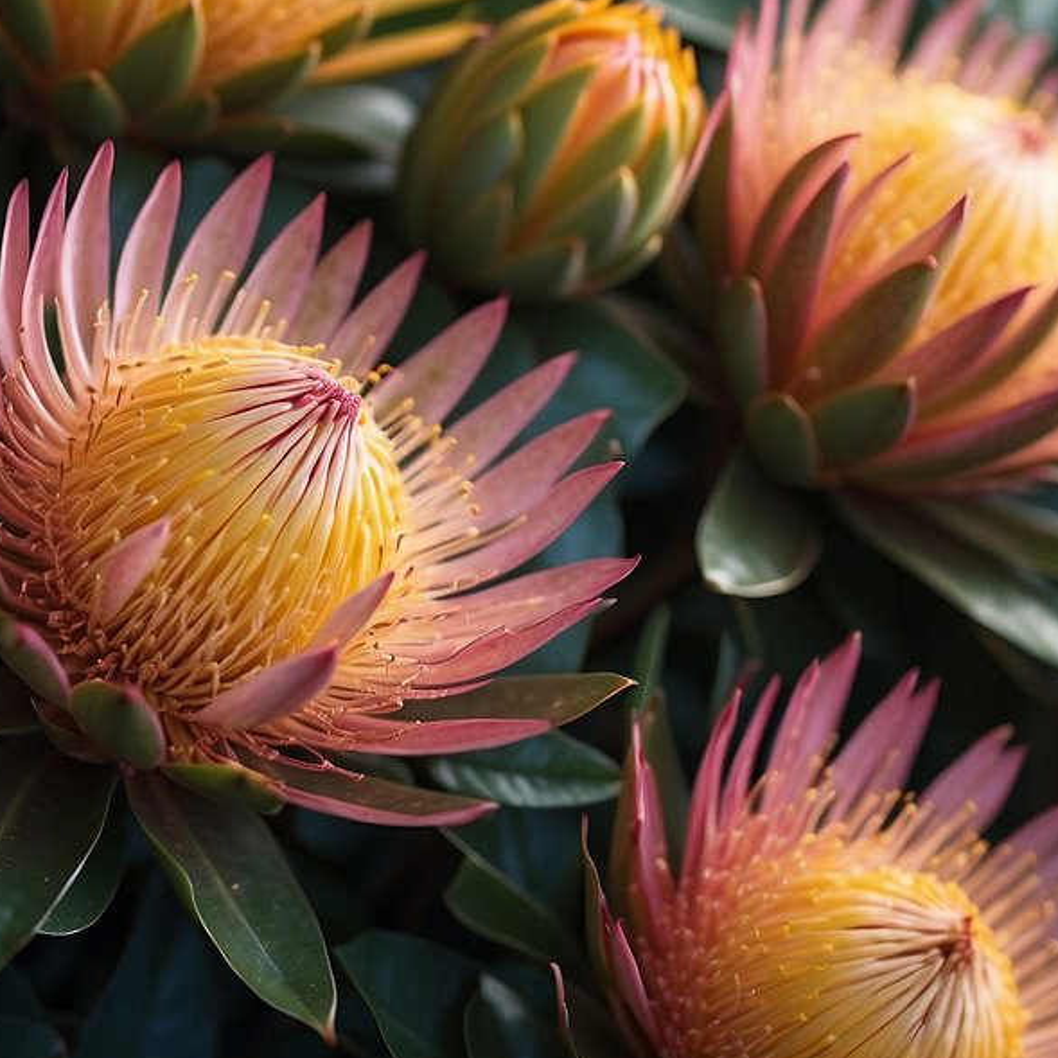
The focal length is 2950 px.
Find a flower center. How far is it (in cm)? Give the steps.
Location: (227, 509)
Edge pixels: (114, 665), (327, 369)
Apparent size = sqrt((327 - 114)^2 + (665 - 369)^2) = 365 px
Physical size ≈ 6.6 cm
Depth = focal length * physical size / apparent size = 2950 * 6.6 / 365 = 53.3 cm
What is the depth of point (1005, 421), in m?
0.609
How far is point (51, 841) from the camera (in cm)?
52.2
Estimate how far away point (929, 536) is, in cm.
64.2
